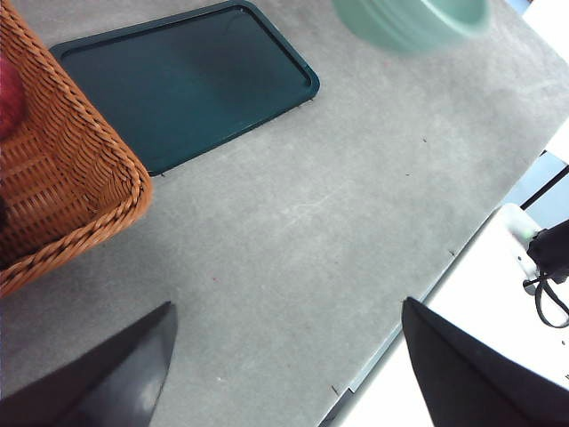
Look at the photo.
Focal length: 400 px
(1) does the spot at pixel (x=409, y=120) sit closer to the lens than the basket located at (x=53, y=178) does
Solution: no
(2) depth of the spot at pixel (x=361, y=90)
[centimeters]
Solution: The spot at pixel (x=361, y=90) sits about 54.3 centimeters away.
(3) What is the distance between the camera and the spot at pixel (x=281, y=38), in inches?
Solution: Close to 20.3 inches.
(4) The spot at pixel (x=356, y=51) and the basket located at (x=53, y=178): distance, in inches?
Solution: ~16.9 inches
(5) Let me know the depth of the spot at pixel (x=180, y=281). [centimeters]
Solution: 34.1 centimeters, roughly.
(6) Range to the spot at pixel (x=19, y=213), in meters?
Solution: I'd say 0.310 meters.
